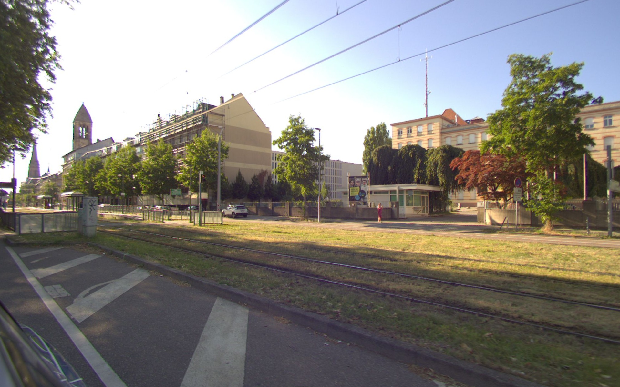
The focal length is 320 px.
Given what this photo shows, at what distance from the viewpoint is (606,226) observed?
773 inches

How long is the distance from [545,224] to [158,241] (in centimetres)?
2373

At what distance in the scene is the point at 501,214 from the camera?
77.2 feet

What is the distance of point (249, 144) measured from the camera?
60.2 meters

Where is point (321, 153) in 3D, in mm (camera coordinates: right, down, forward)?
(1596, -3666, 31104)

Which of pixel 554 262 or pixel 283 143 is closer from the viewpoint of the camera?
pixel 554 262

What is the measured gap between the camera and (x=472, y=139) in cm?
7206

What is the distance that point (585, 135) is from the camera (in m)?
17.5

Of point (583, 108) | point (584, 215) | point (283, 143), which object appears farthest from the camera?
point (283, 143)

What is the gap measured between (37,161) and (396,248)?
3750 cm

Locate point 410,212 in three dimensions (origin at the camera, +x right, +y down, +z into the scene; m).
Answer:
(11.03, 1.98, 33.63)

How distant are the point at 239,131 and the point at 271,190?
12109 millimetres

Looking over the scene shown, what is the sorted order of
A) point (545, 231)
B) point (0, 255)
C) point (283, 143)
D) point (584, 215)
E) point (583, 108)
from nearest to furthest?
point (0, 255), point (583, 108), point (545, 231), point (584, 215), point (283, 143)

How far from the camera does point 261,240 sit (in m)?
13.1

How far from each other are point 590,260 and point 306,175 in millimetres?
25098

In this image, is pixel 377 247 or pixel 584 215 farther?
pixel 584 215

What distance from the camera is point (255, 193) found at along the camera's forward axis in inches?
2247

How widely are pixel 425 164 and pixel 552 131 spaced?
18938 mm

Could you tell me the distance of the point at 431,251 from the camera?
10.4m

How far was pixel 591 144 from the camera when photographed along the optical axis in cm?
1805

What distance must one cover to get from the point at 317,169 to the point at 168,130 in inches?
1813

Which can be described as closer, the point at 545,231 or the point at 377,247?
the point at 377,247

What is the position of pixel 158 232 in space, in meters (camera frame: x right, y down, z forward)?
(-7.58, 2.00, 16.62)
